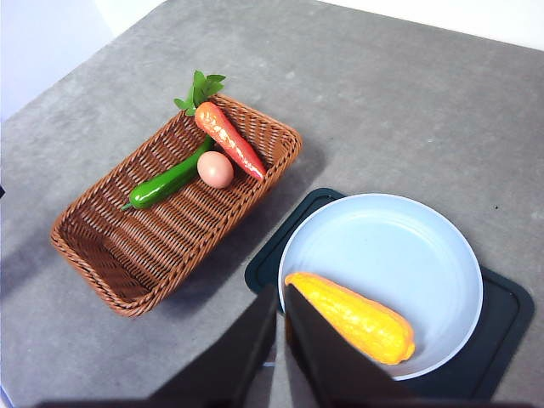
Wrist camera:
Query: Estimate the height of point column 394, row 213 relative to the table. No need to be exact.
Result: 22 mm
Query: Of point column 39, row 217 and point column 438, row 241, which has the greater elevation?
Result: Point column 438, row 241
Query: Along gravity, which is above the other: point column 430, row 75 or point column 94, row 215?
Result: Point column 94, row 215
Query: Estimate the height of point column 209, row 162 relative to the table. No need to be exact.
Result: 56 mm
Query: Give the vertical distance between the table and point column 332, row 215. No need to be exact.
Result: 24 mm
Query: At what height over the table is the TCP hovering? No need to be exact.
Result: 290 mm
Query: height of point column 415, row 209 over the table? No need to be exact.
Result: 31 mm
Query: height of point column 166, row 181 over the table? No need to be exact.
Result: 41 mm
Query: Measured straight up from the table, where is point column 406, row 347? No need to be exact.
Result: 39 mm
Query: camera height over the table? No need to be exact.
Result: 406 mm
